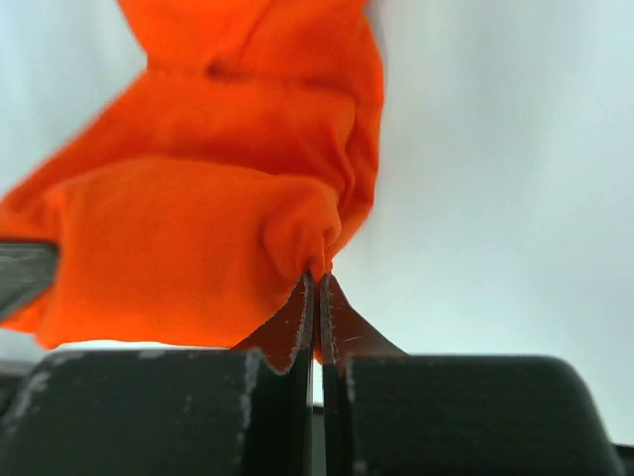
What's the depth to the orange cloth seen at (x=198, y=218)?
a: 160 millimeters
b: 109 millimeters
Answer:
a
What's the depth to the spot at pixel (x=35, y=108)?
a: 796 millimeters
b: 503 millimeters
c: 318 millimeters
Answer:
c
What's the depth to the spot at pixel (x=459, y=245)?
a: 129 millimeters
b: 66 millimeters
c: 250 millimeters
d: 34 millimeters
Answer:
c
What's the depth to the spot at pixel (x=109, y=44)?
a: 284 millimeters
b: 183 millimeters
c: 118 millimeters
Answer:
a
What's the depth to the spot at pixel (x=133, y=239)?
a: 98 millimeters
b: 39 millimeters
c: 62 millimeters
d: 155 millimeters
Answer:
d
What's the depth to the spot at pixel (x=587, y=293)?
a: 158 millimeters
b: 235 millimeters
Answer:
b
